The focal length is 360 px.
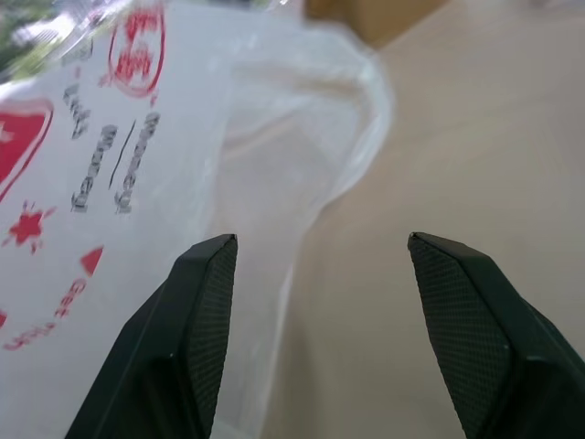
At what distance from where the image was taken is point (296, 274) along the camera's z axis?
224mm

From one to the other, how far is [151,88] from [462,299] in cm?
18.5

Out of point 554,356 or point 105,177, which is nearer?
point 554,356

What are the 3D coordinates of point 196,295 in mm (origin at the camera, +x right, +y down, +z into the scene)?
(-18, 14, 67)

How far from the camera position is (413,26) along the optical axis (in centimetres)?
39.2

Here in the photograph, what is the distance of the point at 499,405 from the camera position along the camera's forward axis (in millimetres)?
62

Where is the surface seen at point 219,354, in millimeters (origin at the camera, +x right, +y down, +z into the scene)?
(-16, 29, 78)

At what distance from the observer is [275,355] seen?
7.65 inches

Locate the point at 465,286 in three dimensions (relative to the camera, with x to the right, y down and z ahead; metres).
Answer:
(0.035, 0.013, 0.071)

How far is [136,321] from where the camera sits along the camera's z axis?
2.51 inches

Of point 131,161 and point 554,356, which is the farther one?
point 131,161

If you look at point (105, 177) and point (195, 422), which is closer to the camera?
point (195, 422)

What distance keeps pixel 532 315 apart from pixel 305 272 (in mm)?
166

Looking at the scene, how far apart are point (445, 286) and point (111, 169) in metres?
0.16

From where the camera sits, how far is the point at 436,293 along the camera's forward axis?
85 millimetres

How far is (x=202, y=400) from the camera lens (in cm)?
6.7

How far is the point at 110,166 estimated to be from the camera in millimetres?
171

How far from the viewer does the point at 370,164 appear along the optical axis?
0.28m

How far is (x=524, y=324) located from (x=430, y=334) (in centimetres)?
3.0
